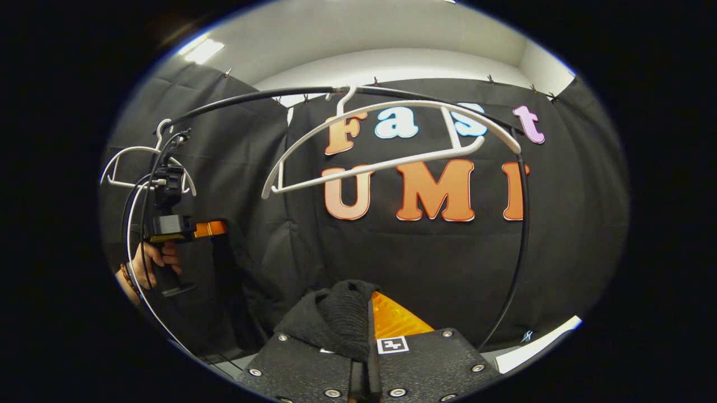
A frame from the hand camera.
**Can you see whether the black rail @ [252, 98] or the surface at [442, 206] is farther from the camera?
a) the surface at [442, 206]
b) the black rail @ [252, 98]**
a

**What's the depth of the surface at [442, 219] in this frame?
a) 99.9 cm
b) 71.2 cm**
b

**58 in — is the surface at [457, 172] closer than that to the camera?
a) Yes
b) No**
a

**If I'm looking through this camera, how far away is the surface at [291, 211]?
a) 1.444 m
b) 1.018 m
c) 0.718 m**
b

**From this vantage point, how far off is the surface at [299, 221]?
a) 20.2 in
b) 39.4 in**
b

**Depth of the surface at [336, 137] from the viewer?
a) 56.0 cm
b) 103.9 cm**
b

